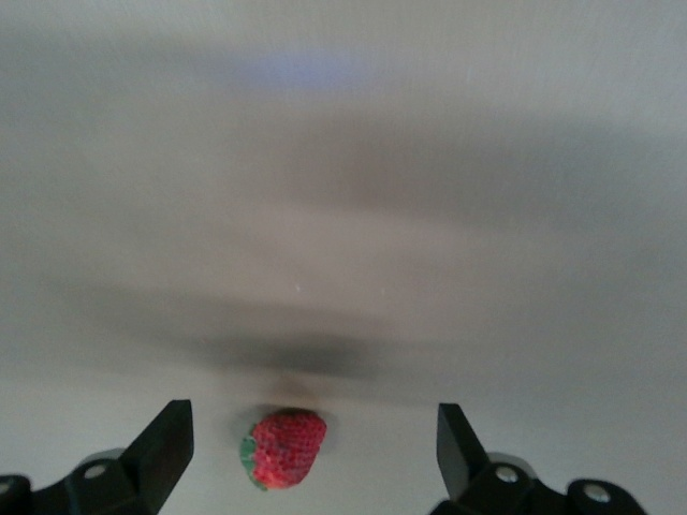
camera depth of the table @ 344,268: 16.8 cm
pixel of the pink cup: no pink cup in view
